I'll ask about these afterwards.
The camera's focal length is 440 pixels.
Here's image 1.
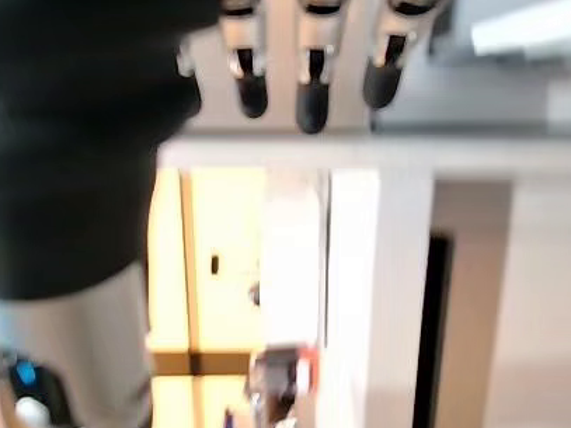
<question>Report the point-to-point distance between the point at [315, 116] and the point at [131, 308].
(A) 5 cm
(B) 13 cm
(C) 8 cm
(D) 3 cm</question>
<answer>B</answer>
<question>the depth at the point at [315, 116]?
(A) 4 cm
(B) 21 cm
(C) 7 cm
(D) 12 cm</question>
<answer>B</answer>
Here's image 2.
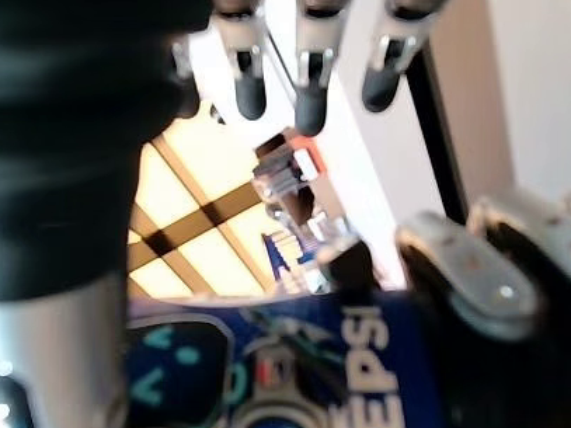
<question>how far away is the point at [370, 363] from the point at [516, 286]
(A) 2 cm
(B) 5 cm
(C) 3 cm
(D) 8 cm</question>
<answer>C</answer>
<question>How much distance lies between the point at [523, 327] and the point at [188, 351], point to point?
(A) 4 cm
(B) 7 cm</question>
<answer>B</answer>
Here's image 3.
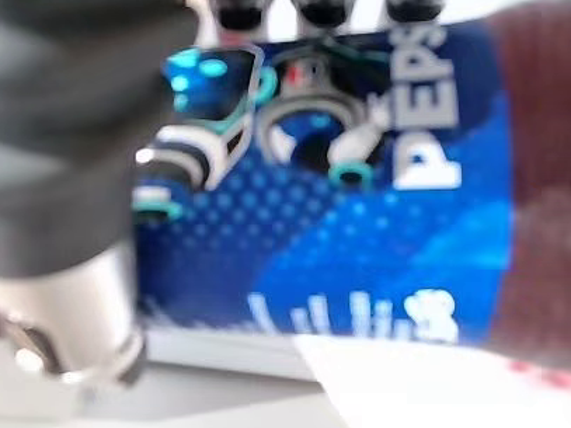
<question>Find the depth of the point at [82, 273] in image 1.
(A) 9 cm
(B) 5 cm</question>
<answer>A</answer>
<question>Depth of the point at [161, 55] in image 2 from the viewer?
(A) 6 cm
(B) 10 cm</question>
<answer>A</answer>
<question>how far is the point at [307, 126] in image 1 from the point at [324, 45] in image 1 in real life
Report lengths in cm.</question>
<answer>5 cm</answer>
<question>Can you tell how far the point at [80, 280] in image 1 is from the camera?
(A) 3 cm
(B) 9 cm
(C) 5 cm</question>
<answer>B</answer>
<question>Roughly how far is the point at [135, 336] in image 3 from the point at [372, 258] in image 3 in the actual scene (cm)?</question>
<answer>5 cm</answer>
